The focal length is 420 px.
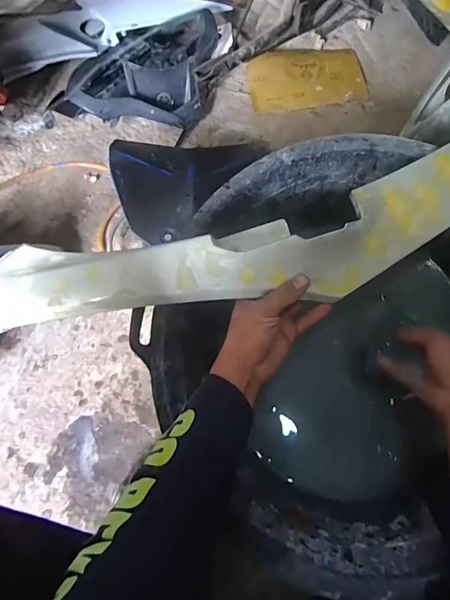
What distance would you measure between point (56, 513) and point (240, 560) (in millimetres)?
246

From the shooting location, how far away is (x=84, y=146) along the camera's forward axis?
784mm

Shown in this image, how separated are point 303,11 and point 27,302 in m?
0.584

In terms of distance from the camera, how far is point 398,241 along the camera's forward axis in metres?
0.432

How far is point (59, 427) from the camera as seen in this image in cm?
65.6

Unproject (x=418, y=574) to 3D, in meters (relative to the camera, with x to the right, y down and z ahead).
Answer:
(0.178, 0.243, 0.394)

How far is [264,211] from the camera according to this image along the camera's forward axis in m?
0.550

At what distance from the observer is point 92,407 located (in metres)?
0.660

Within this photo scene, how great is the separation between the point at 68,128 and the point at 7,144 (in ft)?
0.360

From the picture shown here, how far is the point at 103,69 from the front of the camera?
726mm

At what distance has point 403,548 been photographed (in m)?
0.428

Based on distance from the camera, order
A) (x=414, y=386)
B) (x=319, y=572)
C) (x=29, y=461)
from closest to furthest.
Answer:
(x=319, y=572) < (x=414, y=386) < (x=29, y=461)

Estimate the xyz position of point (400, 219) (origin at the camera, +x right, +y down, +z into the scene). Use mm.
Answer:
(196, -91, 431)

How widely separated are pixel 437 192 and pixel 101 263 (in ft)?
1.234

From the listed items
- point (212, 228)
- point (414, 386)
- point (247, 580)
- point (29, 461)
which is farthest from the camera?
point (29, 461)

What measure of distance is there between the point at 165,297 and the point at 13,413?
1.183ft

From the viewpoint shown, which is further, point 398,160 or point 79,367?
point 79,367

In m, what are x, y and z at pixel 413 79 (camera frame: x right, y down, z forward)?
(0.368, -0.434, 0.717)

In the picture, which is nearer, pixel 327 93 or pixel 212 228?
pixel 212 228

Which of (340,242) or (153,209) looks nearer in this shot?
(340,242)

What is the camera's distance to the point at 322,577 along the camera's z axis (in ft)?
1.359

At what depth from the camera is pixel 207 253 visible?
43.5cm

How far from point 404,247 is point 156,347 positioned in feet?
0.970
